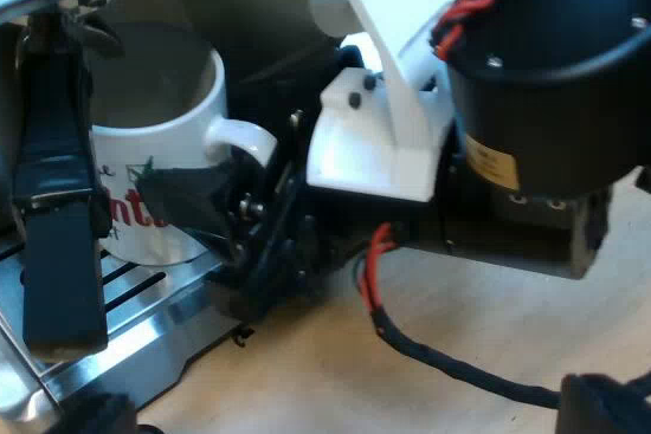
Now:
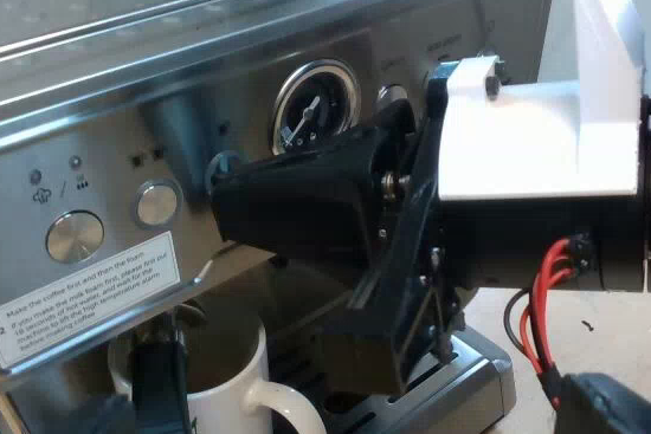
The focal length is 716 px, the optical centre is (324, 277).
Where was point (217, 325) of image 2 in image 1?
[134, 58]
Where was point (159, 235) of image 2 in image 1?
out of view
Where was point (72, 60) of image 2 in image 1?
out of view
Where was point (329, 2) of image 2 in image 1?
out of view
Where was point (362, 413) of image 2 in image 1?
hidden
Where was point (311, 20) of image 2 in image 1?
out of view
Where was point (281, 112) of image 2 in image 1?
out of view
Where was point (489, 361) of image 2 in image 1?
hidden
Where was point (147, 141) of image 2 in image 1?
out of view
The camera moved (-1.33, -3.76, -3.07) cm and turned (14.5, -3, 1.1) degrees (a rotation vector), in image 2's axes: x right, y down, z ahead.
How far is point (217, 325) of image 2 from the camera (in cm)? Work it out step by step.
Same point in image 1: (134, 58)
Lens distortion: small
Without the rotation = (134, 58) rotated by (-14.5, 3, -1.1) degrees = (179, 250)
Disparity in y = 250 - 325 = -75 px
Pixels from centre = 250 - 277 = -27 px
Depth = (focal length * move down - pixels from centre * move ahead) / disparity = (716 * (-3.76) - (-27) * (-3.07)) / (-75) = (-2692.16 - 82.89) / (-75) = -2775.05 / (-75) = 37.0 cm
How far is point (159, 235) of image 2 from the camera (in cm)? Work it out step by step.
Same point in image 1: out of view, so can't triangulate
Depth by eye ~ 25.6 cm
